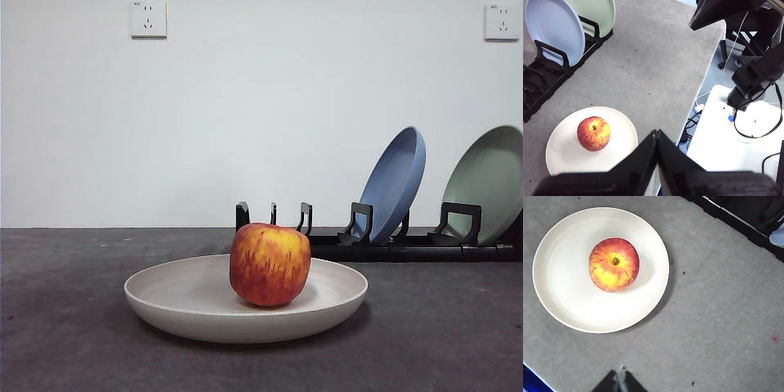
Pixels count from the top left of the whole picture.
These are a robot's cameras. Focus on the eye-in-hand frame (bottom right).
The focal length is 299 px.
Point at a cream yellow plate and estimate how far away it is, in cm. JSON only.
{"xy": [563, 292], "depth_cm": 45.2}
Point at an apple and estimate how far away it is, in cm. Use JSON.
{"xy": [614, 264], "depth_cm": 39.7}
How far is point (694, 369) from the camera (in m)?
0.42
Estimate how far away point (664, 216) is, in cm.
48.6
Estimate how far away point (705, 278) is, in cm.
45.4
